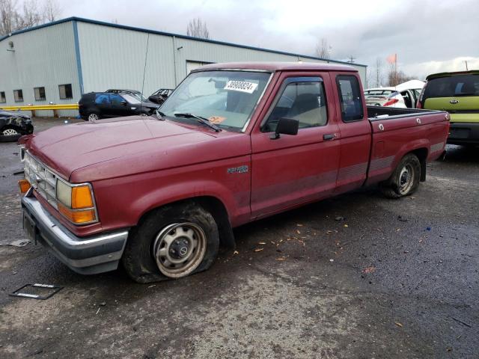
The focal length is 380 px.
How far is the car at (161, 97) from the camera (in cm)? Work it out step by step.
Endpoints: (154, 103), (172, 88)
Real size ≈ 34.3 cm
Apparent size = √((172 - 154)² + (103 - 88)²) = 23 px
Depth = focal length · real size / apparent size = 380 · 34.3 / 23 = 566.7 cm
